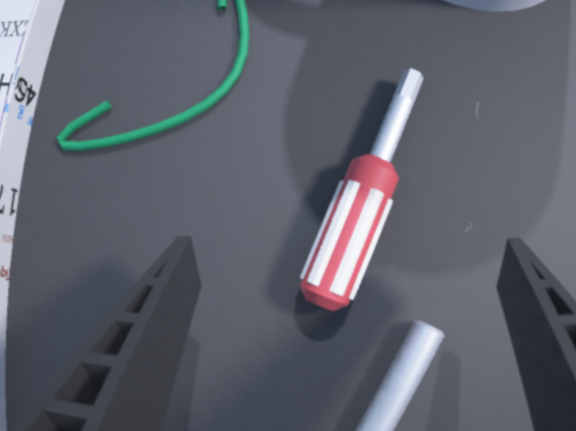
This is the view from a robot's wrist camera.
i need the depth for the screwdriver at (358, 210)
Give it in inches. about 5.3 inches
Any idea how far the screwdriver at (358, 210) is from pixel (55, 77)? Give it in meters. about 0.118 meters
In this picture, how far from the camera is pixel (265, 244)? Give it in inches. about 5.9 inches
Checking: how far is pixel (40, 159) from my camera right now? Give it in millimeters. about 158 millimeters
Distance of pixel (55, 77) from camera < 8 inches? yep
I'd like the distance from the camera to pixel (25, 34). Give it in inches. about 5.8 inches
